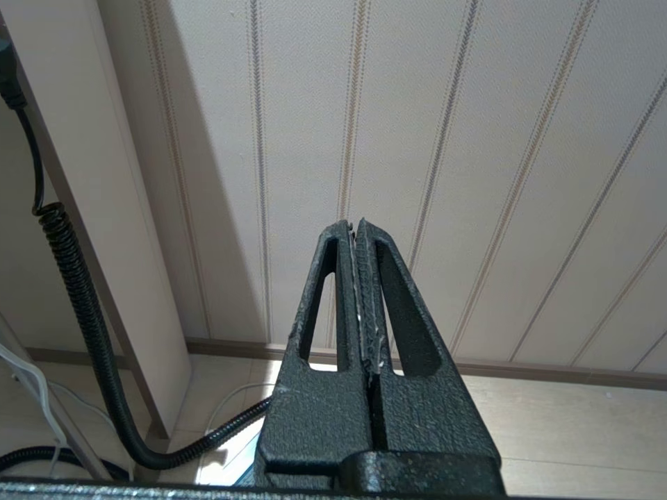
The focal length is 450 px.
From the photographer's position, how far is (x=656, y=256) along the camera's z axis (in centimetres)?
72.7

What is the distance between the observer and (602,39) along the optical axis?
525 millimetres

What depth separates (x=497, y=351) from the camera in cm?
88.5

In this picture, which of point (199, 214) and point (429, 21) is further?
point (199, 214)

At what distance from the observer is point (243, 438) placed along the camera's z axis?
78.6cm

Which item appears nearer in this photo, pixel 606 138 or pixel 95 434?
pixel 606 138

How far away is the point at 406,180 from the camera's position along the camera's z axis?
0.648m

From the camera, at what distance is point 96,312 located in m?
0.465

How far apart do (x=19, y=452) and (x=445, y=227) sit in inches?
31.33

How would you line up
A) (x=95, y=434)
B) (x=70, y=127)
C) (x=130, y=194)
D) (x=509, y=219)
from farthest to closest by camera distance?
(x=95, y=434), (x=509, y=219), (x=130, y=194), (x=70, y=127)

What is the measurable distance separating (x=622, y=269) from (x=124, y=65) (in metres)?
0.809

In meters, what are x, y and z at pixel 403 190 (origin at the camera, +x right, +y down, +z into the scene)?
(0.102, -0.088, 0.660)

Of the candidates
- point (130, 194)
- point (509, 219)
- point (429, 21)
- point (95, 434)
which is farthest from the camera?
point (95, 434)

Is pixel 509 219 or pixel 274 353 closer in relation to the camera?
pixel 509 219

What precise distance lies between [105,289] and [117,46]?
29.9 cm

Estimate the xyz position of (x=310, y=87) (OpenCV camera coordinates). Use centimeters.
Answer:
(-3.0, -20.8, 56.7)

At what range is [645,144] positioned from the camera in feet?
1.989

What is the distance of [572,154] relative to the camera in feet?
2.024

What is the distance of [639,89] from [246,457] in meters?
0.809

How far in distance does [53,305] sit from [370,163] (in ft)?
2.112

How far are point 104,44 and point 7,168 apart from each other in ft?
0.865

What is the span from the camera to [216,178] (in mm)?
658

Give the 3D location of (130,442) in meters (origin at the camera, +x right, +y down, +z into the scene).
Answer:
(-0.291, 0.277, 0.622)
